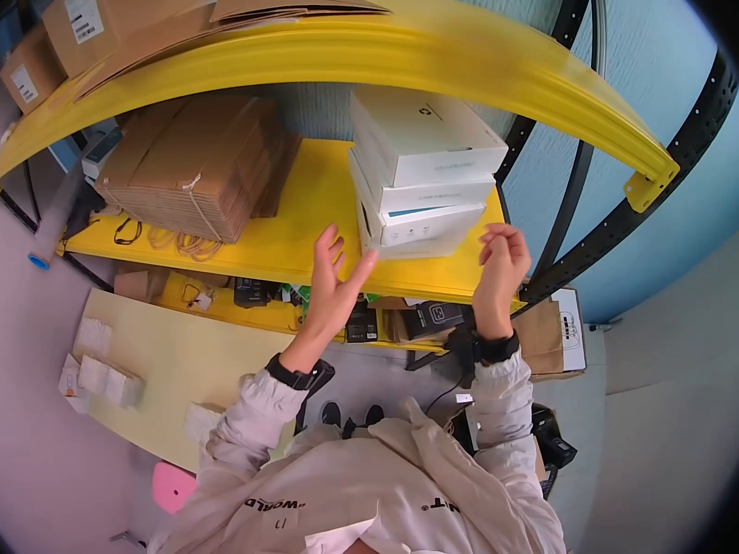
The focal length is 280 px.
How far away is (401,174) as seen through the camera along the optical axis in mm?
316

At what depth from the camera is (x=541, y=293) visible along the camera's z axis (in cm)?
48.6

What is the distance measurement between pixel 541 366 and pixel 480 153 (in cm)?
114.1

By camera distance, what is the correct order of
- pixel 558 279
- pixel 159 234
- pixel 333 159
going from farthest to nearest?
1. pixel 333 159
2. pixel 159 234
3. pixel 558 279

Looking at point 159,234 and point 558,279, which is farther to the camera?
point 159,234

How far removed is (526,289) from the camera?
1.704ft

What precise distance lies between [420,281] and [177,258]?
509 mm

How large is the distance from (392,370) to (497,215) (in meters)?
1.131

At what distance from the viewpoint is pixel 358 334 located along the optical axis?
889 millimetres

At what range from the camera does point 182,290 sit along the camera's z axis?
943 mm

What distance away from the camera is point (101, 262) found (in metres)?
0.744

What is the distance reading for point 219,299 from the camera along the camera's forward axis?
37.45 inches

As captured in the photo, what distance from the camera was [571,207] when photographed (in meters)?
0.410

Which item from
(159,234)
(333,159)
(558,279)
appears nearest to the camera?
(558,279)

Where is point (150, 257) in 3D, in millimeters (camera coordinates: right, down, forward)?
(-500, -45, 505)

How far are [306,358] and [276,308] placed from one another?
65.7cm

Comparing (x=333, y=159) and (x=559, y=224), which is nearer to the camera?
(x=559, y=224)

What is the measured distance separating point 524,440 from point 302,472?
0.320 metres

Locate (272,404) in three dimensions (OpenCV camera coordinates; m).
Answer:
(-0.130, 0.176, 0.342)

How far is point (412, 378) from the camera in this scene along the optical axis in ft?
4.922

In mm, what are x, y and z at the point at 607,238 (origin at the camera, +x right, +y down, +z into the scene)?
(357, -56, 306)

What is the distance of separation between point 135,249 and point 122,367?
0.489m
